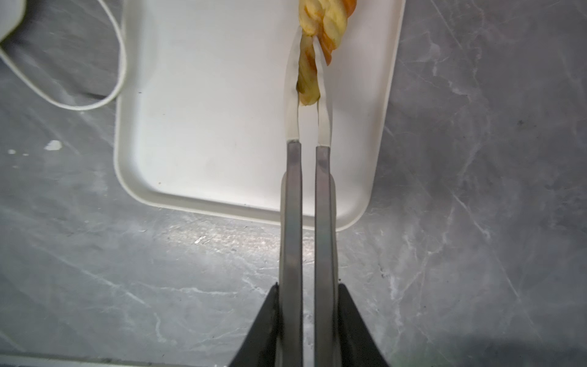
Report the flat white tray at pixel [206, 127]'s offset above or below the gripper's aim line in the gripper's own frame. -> For the arm to point straight at the flat white tray at pixel [206, 127], its up/down shift in the gripper's own frame is 4.3 cm up.
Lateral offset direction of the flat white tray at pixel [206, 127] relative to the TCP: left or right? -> Left!
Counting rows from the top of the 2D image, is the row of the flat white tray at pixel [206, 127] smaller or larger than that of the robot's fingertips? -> The row number is smaller for the flat white tray at pixel [206, 127].
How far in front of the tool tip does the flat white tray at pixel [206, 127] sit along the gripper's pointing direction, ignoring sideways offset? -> The flat white tray at pixel [206, 127] is 12.2 cm ahead.
